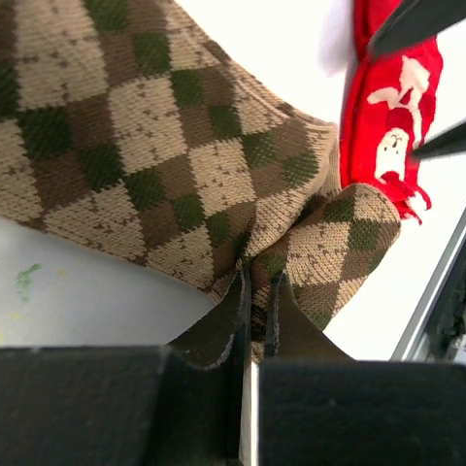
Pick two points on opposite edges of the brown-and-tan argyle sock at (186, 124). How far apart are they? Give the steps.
Physical size ~ 7.6 cm
Edge pixels: (133, 262), (217, 46)
Size in the image = sqrt((217 - 133)**2 + (262 - 46)**2) = 232 px
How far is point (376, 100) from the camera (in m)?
0.209
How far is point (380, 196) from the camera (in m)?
0.157
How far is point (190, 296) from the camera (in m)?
0.146
